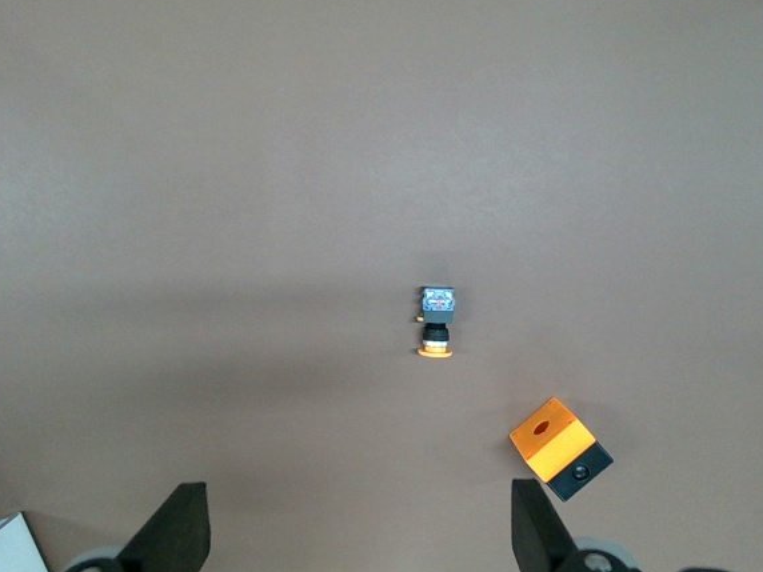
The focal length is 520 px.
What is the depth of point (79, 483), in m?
0.608
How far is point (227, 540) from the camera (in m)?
0.625
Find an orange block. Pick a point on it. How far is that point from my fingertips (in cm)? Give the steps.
Where the fingertips would meet: at (360, 490), depth ≈ 16.4 cm
Orange block: at (552, 436), depth ≈ 54.7 cm
Ahead = object depth - fingertip depth = 54.7 - 16.4 = 38.3 cm
Right of the fingertips ≈ 18.0 cm
Down from the fingertips ≈ 8.3 cm
Total distance = √(ahead² + right² + down²) = √(38.3² + 18.0² + 8.3²) = 43.1 cm
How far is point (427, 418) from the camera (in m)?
0.609
